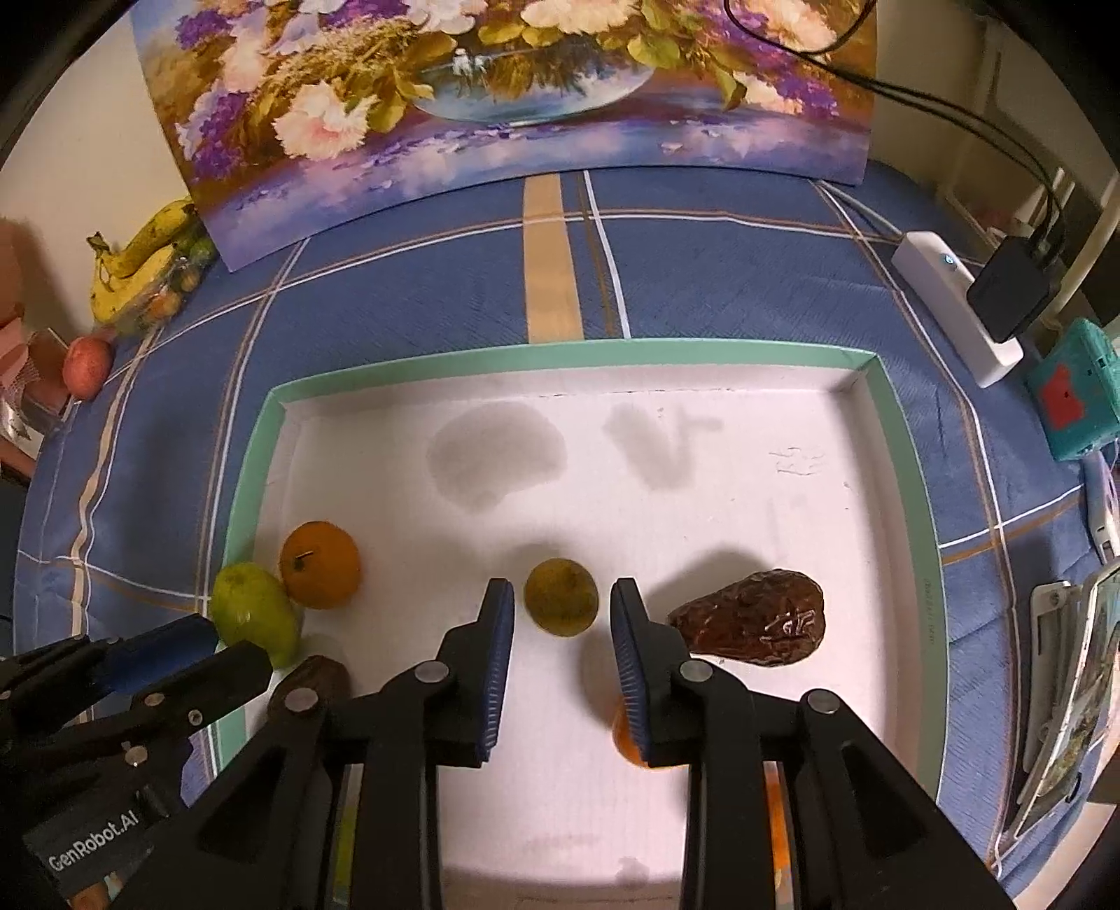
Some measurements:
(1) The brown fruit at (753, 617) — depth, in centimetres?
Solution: 11.9 cm
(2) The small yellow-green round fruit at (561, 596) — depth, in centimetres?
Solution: 13.4 cm
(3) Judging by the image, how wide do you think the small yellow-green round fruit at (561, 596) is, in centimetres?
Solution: 2.5 cm
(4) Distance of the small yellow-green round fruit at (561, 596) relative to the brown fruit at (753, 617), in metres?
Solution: 0.062 m
